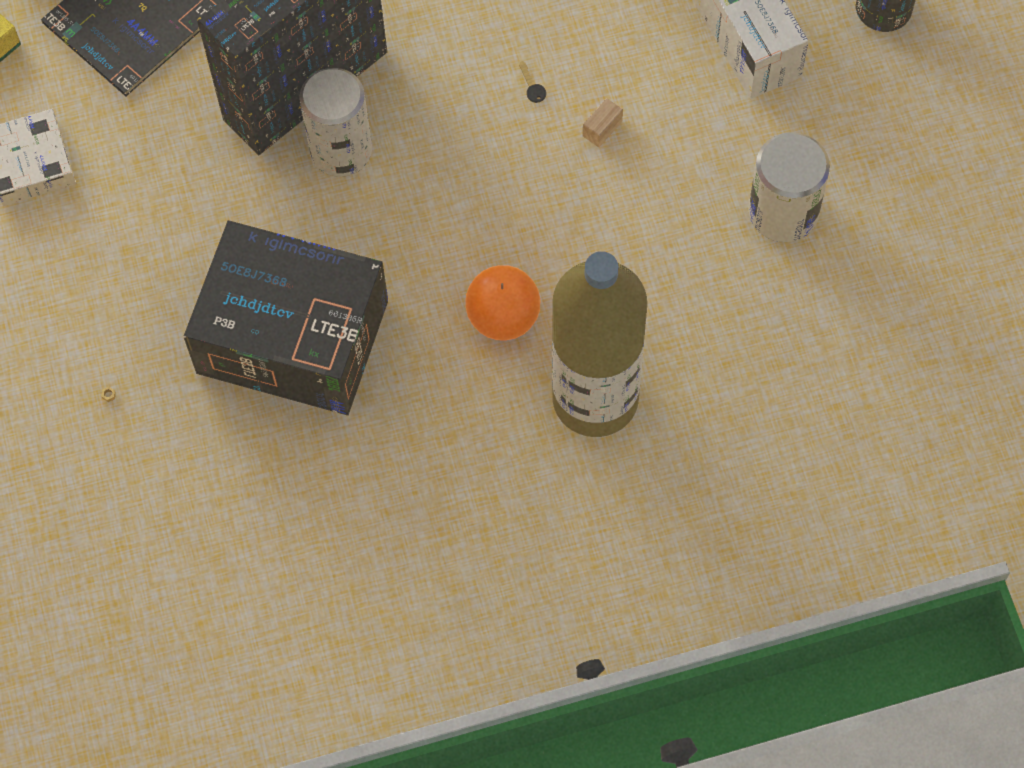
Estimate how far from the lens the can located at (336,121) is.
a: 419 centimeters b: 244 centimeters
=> b: 244 centimeters
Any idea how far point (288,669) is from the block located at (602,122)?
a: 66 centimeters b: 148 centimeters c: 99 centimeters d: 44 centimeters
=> a: 66 centimeters
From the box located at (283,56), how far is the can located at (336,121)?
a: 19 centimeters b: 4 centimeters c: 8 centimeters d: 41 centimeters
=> c: 8 centimeters
